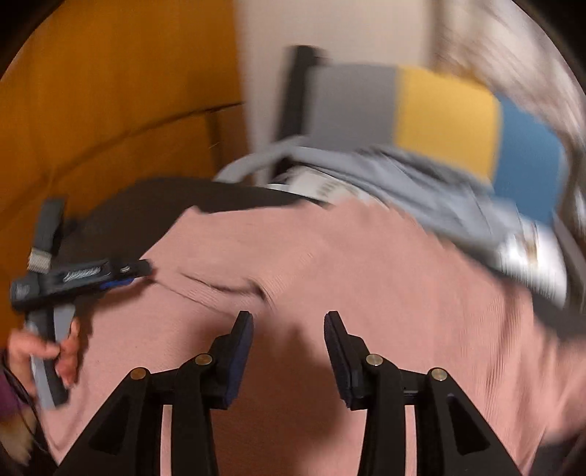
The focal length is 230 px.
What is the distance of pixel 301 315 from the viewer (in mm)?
193

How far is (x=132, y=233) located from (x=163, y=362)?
0.302 metres

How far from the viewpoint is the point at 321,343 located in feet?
0.565

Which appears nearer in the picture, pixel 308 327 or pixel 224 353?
pixel 224 353

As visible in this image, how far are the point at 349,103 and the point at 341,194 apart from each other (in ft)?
1.443

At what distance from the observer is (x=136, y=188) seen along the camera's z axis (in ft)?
1.768

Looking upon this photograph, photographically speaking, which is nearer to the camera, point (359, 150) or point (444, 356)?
point (444, 356)

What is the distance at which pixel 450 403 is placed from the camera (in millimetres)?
47

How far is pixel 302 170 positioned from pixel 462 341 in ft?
2.176

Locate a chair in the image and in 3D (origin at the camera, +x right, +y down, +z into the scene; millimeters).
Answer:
(440,117), at (522, -470, 537)

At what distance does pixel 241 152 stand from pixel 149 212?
1.036 metres

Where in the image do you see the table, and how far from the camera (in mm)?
[146,205], 439 mm

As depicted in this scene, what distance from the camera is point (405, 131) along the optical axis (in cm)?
63.4

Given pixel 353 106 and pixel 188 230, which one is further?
pixel 353 106

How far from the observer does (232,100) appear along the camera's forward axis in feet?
3.475

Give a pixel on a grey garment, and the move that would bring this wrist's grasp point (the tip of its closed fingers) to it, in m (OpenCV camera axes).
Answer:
(440, 183), offset (0.465, -0.254, 0.425)

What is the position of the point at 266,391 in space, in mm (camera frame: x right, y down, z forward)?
(-16, 102, 146)

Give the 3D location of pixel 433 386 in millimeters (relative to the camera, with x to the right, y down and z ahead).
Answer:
(48, 44, 54)

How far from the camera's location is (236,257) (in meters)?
0.251

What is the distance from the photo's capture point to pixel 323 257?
24.4cm
